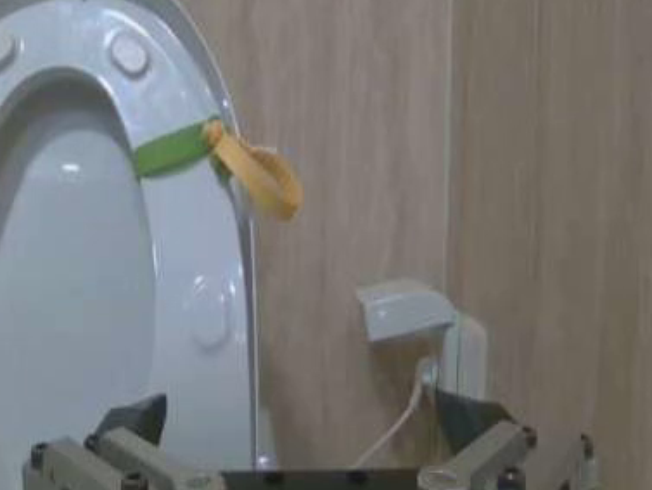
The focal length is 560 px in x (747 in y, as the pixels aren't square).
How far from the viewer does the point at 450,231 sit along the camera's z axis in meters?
0.839

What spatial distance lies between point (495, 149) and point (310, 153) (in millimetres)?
254

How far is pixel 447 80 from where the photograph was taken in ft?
2.762

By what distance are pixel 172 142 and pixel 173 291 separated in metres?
0.103

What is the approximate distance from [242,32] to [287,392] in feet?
1.304

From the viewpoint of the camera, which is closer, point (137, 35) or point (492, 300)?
point (137, 35)

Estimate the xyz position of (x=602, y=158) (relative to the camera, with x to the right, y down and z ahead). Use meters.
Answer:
(0.251, -0.059, 0.523)

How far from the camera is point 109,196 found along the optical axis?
534 millimetres

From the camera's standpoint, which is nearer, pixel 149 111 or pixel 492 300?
pixel 149 111

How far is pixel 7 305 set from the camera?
0.509m

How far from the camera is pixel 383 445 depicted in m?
0.804

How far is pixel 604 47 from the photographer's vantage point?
20.54 inches

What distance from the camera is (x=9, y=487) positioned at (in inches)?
19.27

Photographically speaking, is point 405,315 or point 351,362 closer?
point 405,315

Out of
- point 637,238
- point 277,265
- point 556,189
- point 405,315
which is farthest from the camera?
point 277,265

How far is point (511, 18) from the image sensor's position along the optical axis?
0.715 metres

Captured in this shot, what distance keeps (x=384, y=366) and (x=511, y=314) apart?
19.8 cm

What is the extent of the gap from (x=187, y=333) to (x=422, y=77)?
0.514 metres

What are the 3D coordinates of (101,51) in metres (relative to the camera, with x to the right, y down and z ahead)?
(-0.221, -0.142, 0.525)

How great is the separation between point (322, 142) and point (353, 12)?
0.505 ft

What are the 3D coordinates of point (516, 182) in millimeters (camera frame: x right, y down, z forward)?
(227, -56, 687)

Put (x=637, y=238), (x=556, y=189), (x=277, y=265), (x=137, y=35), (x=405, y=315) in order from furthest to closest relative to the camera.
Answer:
1. (x=277, y=265)
2. (x=405, y=315)
3. (x=556, y=189)
4. (x=137, y=35)
5. (x=637, y=238)

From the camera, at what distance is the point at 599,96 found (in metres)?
0.528
